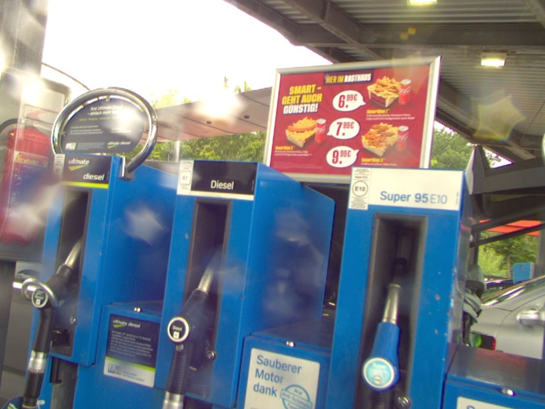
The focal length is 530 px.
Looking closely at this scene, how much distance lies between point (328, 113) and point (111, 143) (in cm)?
55

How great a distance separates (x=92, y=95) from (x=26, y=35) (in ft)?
2.43

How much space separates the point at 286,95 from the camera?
1.34 m

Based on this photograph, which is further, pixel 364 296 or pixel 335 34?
pixel 364 296

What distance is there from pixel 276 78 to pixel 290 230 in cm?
37

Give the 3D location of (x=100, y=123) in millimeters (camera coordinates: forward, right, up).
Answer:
(1424, -475, 218)

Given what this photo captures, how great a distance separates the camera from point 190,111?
13.7m

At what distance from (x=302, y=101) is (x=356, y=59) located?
183 millimetres

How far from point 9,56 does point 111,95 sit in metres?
0.85

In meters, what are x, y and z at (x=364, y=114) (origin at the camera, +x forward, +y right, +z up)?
(1.32, 0.21, 0.20)

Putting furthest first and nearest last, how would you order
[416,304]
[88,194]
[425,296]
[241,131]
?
[241,131]
[416,304]
[425,296]
[88,194]

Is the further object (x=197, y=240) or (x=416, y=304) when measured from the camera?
(x=416, y=304)

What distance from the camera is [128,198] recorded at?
128 cm

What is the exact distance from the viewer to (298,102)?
1.33 m

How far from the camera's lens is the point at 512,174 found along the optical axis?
2225 millimetres

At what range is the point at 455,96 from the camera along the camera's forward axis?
1346mm

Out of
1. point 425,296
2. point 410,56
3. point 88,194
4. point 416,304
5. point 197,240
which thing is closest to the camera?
point 410,56

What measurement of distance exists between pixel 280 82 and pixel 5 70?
976 mm

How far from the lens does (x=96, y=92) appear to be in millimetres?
1401

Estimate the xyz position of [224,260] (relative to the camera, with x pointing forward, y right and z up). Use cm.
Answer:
(191, -18, -19)

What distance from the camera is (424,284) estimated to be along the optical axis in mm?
2336

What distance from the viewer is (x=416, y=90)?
1.32 m

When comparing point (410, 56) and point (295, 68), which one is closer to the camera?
point (410, 56)
